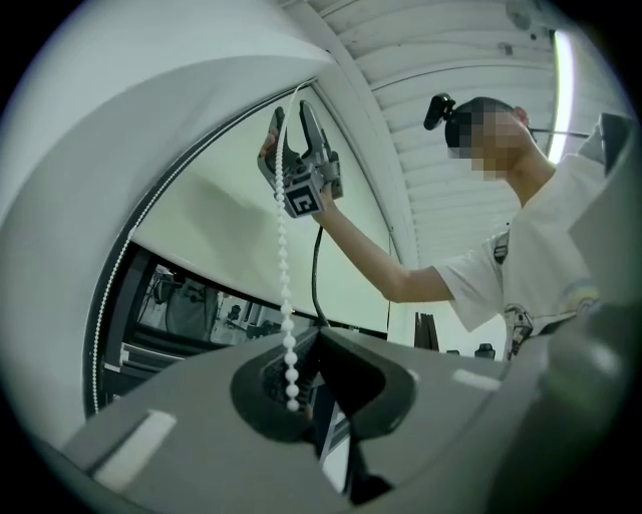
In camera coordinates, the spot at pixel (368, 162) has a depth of 105.3 centimeters.
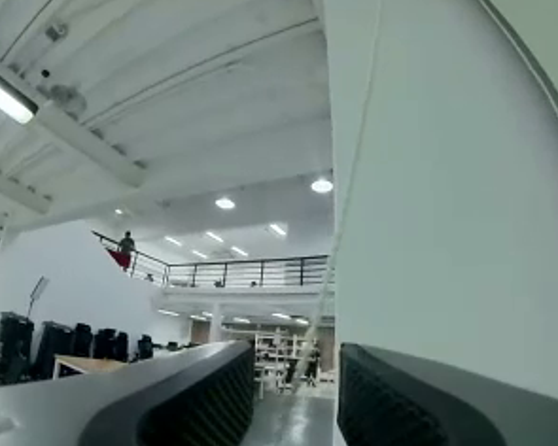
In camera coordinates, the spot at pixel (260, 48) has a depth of 122.0 centimeters.
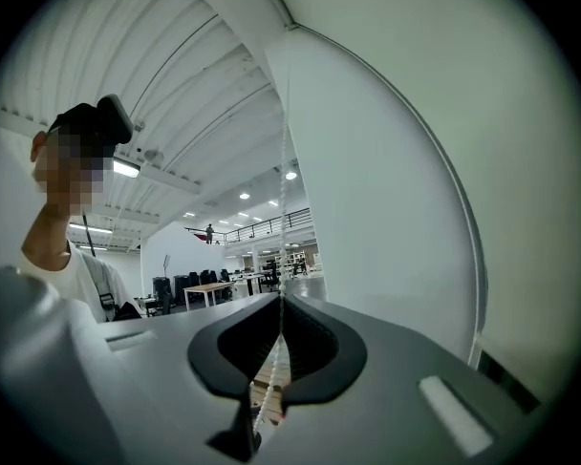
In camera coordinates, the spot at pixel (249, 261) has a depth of 495.0 centimeters.
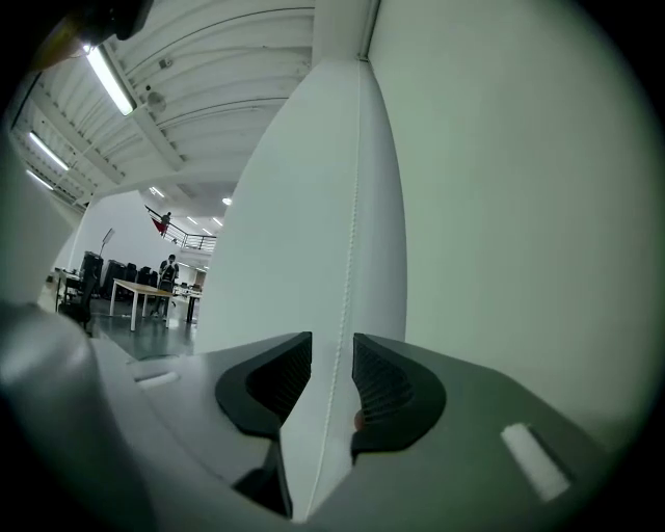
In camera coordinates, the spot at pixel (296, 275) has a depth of 13.4 centimeters.
